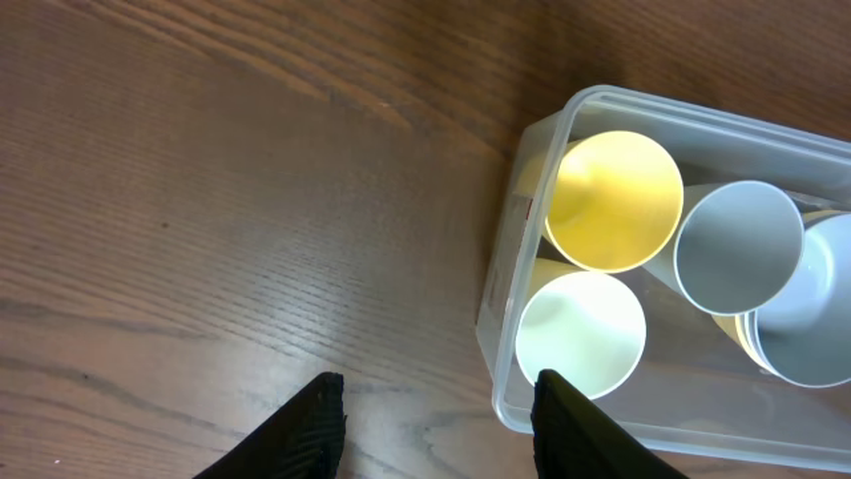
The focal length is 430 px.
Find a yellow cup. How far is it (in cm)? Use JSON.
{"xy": [613, 217], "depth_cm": 27.5}
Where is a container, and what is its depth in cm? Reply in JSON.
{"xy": [698, 405], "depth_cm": 36.1}
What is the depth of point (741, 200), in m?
0.252
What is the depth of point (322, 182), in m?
0.294
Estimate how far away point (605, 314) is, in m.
0.247
